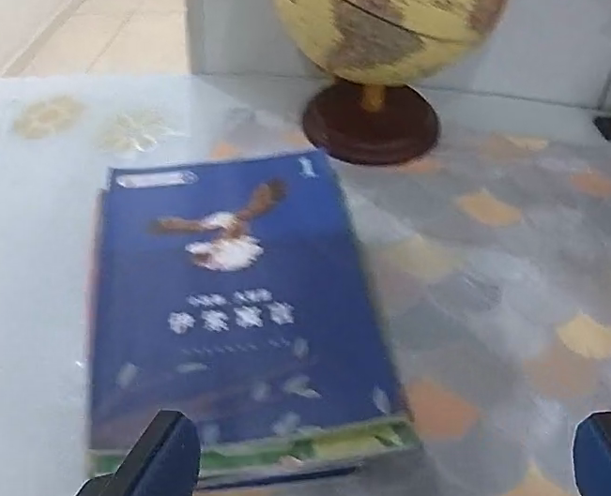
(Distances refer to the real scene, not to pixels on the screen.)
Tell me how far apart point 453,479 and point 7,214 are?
1.414ft

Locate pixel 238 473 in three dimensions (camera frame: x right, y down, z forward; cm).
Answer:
(-3.6, 11.3, 27.5)

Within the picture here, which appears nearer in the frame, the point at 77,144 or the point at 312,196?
the point at 312,196

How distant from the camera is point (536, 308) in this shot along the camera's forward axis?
40.9 cm

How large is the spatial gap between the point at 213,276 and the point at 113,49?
85.30 inches

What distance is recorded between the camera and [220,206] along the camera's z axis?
0.39 m

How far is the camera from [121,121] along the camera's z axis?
0.58 m

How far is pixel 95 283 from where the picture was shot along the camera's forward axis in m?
0.34

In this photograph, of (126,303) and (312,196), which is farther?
(312,196)

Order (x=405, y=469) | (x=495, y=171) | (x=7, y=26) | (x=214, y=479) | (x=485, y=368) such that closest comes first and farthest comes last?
(x=214, y=479) < (x=405, y=469) < (x=485, y=368) < (x=495, y=171) < (x=7, y=26)

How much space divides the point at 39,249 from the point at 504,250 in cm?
38.6

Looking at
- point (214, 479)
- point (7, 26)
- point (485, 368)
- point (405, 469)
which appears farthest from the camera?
point (7, 26)

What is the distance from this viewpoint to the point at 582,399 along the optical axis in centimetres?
35.4

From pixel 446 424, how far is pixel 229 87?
1.431 ft

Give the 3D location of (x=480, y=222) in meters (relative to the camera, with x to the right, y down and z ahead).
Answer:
(0.147, -0.022, 0.472)

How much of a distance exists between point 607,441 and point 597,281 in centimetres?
38.6

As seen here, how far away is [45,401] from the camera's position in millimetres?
353

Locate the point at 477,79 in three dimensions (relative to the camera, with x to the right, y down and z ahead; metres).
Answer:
(0.194, -0.196, 0.625)

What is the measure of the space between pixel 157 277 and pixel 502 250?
27.2 cm

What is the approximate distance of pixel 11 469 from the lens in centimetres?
31.7

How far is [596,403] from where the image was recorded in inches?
13.85

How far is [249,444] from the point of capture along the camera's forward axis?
27.7cm

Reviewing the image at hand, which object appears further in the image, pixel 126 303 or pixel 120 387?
pixel 126 303
